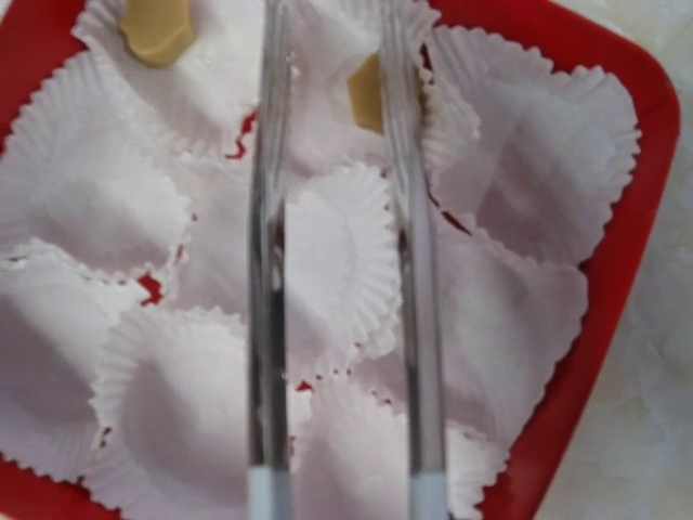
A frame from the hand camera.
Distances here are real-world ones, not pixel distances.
Q1. I'd like to know the distance between the point at [154, 196] and the point at [668, 410]. Reply in plain English.
A1. In the real scene, the point at [154, 196] and the point at [668, 410] are separated by 20 centimetres, point to point.

Q2. I'd like to know the distance between the point at [56, 44] and the point at [179, 307]. Reply in plain English.
A2. In the real scene, the point at [56, 44] and the point at [179, 307] are separated by 9 centimetres, point to point.

Q3. I'd like to know the distance between the point at [452, 294] and the point at [321, 187]. Reply in plain English.
A3. In the real scene, the point at [452, 294] and the point at [321, 187] are separated by 5 centimetres, point to point.

Q4. Say whether the point at [154, 196] is located less than 40 centimetres from the camera that shot this. True or false?
A4. true

